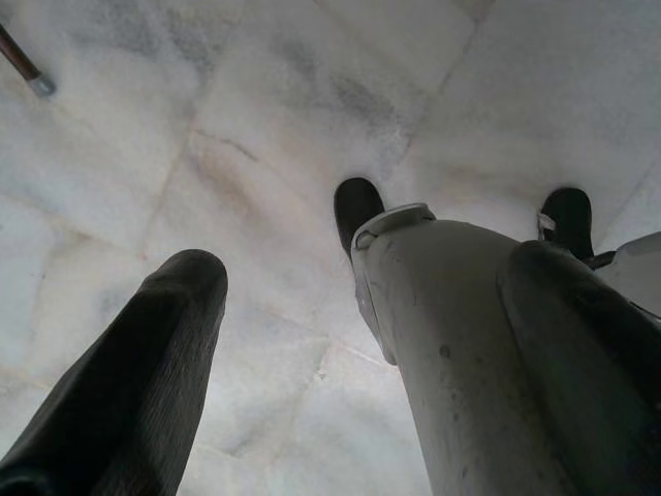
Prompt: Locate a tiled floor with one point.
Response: <258, 123>

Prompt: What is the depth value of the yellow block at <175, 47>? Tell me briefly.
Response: I don't see the yellow block anywhere in the frame.

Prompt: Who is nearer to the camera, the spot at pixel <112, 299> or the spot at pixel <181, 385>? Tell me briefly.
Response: Should be the spot at pixel <181, 385>.

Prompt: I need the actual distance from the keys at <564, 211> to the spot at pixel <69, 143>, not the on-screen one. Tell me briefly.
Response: I can't tell, because I don't see any keys.

